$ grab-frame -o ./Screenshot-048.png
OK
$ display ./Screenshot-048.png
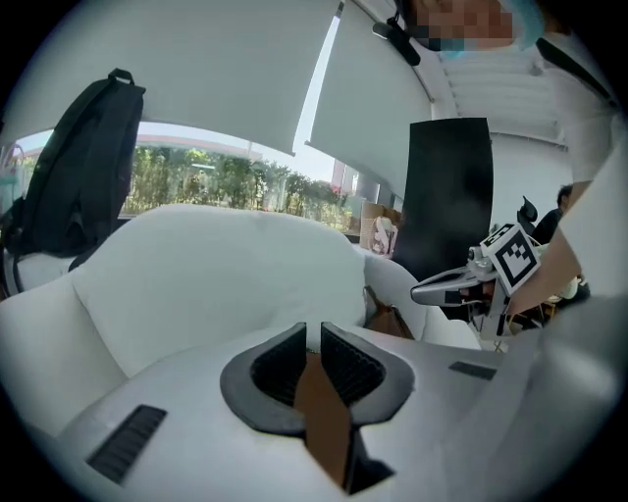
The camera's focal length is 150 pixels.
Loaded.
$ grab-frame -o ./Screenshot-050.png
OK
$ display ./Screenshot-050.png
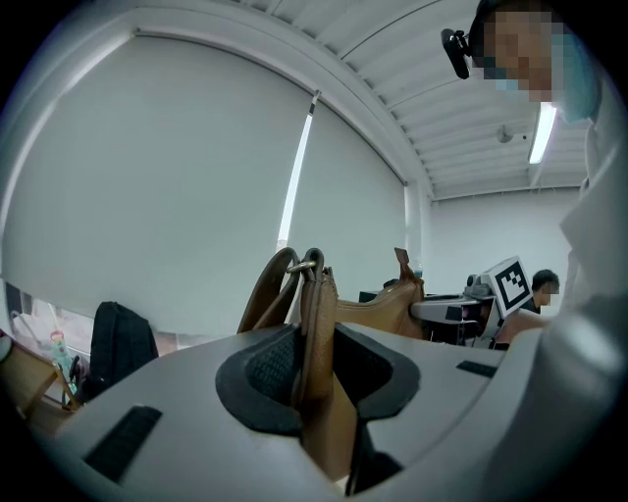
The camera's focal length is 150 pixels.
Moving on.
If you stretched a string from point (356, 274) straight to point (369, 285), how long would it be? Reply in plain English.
The 3D distance between point (356, 274) and point (369, 285) comes to 0.234m.
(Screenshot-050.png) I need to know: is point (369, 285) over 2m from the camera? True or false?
false
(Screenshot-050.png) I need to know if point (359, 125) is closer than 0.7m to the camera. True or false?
false
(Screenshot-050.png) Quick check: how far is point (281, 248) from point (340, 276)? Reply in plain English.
Point (281, 248) and point (340, 276) are 0.474m apart.
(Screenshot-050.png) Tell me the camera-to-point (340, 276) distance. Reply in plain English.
Looking through the camera, point (340, 276) is about 1.021m away.
